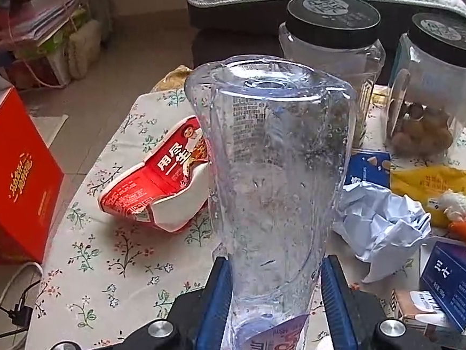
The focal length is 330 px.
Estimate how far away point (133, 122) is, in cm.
41.8
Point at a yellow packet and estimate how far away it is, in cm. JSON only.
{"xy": [424, 183], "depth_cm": 33.4}
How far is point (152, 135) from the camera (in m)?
0.398
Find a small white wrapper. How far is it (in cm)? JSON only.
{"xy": [364, 207], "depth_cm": 28.3}
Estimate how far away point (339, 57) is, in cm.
27.7
